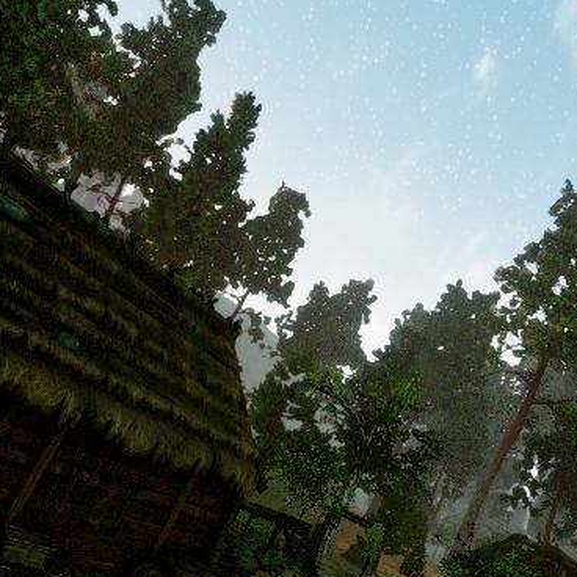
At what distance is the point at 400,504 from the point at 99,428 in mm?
30971

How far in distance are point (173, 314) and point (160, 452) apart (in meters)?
4.72

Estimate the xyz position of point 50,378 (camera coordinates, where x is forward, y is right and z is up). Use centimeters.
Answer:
(953, -460, -178)

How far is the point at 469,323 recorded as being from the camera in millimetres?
73117

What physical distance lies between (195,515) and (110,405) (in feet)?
14.9

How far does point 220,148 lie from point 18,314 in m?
49.0

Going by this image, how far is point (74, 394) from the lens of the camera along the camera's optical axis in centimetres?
983

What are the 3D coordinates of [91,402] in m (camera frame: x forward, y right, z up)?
(9.94, -4.00, -2.34)

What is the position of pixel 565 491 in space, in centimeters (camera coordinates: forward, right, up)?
(5934, 3399, -2510)

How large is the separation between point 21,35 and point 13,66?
2086mm

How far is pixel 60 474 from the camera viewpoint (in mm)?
9952

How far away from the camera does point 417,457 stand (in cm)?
3461

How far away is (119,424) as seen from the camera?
34.6ft

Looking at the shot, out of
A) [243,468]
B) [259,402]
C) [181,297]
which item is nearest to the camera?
[243,468]

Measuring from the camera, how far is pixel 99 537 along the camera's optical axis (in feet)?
35.7

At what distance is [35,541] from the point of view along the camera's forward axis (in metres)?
9.28

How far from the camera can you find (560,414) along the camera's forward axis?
6041 centimetres

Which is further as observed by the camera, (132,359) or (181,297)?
(181,297)

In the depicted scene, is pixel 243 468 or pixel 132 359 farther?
pixel 243 468

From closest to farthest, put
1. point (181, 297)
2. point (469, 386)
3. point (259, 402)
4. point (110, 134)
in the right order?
point (181, 297), point (259, 402), point (110, 134), point (469, 386)

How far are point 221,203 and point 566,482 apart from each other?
161 feet

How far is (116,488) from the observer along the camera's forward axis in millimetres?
10993

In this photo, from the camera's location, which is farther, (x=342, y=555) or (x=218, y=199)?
(x=218, y=199)
